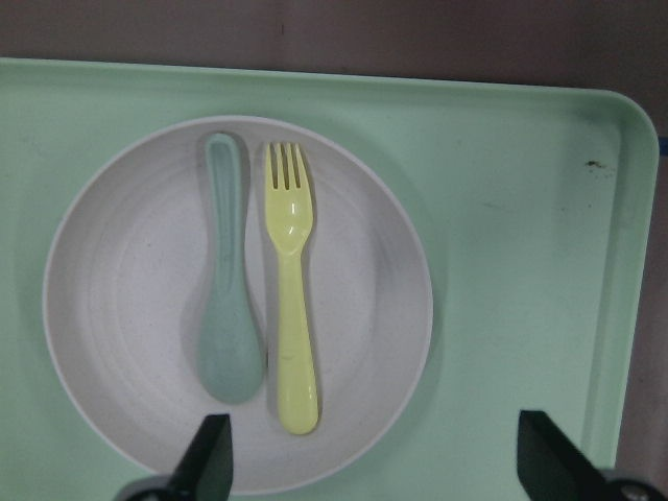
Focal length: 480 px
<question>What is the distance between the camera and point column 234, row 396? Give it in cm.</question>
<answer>About 27.9 cm.</answer>
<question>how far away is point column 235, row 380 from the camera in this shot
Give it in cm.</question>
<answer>About 27.7 cm.</answer>
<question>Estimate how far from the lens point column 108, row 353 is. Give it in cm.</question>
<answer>About 27.0 cm.</answer>
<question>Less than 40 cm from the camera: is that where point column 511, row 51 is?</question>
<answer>Yes.</answer>
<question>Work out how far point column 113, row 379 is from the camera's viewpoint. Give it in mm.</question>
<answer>About 270 mm.</answer>
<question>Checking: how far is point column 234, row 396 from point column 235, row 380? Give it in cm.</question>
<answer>About 1.0 cm.</answer>
